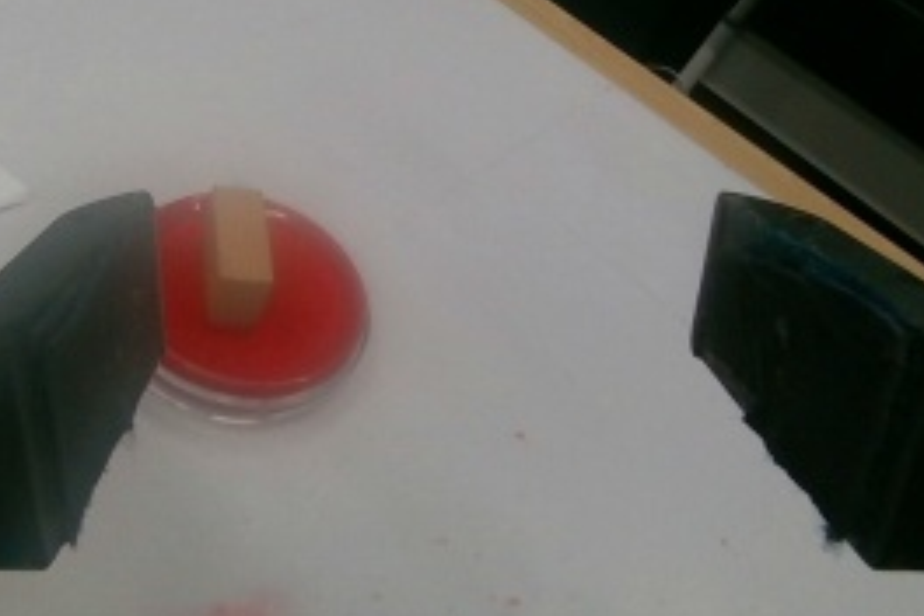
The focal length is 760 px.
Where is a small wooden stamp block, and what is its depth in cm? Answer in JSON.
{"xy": [232, 257], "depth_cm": 20.3}
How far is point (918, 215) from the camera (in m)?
1.49
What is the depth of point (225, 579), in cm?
18.2
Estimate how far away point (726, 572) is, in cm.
23.6
